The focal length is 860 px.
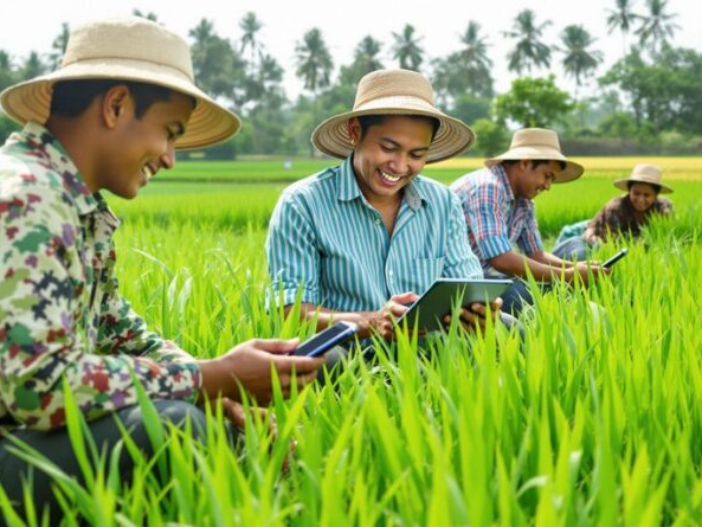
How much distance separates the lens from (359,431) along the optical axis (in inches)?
45.3

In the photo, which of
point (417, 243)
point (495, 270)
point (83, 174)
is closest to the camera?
point (83, 174)

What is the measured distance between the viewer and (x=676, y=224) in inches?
242

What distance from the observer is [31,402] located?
45.5 inches

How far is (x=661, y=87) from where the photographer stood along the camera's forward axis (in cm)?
4605

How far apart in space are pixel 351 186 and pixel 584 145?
3728 cm

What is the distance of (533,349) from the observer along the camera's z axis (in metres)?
1.61

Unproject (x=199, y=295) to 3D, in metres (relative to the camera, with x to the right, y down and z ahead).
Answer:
(-0.42, 0.09, 2.44)

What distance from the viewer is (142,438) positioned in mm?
1259

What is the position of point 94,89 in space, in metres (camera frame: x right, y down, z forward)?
(-0.39, -0.26, 1.32)

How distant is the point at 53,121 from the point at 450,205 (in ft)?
5.10

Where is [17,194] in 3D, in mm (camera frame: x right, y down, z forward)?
(-429, -88, 1134)

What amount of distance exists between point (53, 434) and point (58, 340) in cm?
18

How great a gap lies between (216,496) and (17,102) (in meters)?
0.90

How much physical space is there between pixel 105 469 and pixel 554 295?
4.59 feet

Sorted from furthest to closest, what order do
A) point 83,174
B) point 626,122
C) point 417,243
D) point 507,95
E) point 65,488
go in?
point 626,122, point 507,95, point 417,243, point 83,174, point 65,488

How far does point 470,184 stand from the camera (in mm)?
3609

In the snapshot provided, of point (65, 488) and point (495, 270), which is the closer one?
point (65, 488)

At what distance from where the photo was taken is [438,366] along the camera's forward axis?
1.74 m

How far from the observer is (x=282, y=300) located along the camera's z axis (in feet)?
7.21

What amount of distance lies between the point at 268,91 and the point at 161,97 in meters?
68.2

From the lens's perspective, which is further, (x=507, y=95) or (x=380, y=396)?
(x=507, y=95)
